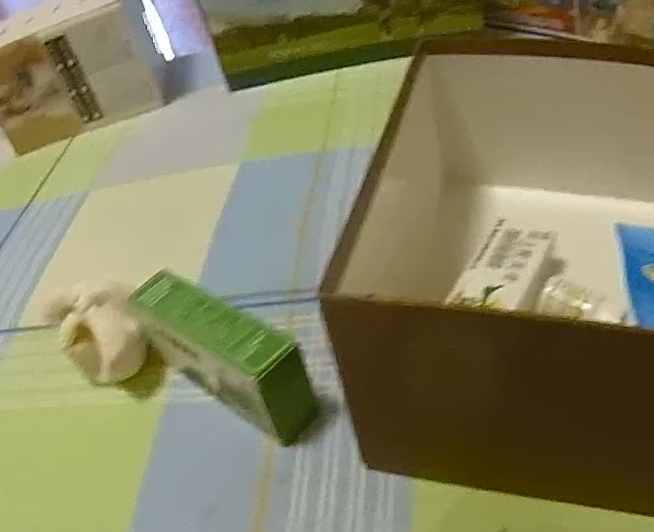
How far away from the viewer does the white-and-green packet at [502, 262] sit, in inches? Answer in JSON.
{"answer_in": 14.4}

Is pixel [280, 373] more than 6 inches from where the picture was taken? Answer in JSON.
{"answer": true}

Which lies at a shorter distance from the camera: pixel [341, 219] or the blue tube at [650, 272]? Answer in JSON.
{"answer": "blue tube at [650, 272]"}

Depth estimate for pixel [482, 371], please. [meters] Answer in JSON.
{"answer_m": 0.237}

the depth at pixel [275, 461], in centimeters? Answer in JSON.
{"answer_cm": 32.5}

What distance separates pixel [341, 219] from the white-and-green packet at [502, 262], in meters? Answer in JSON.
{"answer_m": 0.140}

